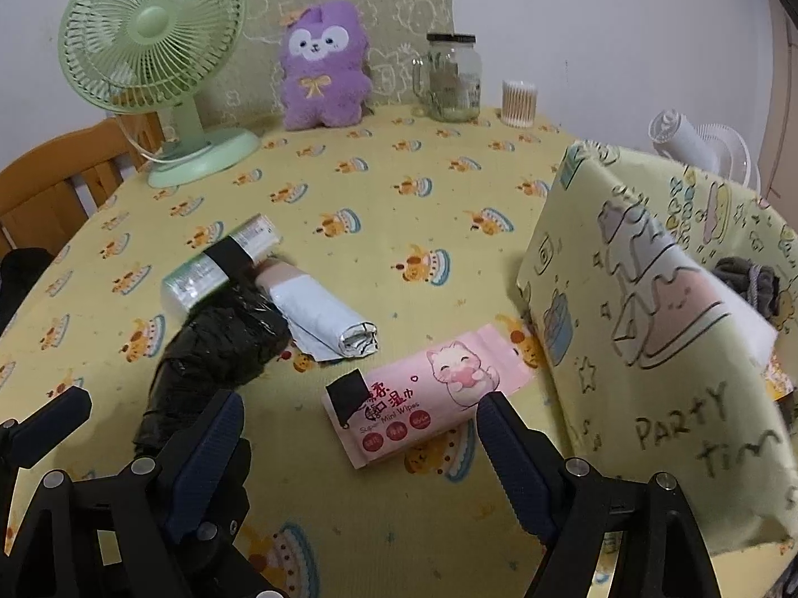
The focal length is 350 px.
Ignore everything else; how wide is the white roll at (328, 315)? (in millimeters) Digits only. 33
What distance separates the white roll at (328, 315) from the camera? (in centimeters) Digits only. 16.9
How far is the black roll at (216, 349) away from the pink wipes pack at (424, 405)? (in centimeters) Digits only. 9.6
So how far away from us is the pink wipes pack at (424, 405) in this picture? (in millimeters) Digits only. 142
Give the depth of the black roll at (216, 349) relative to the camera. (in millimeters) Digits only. 149
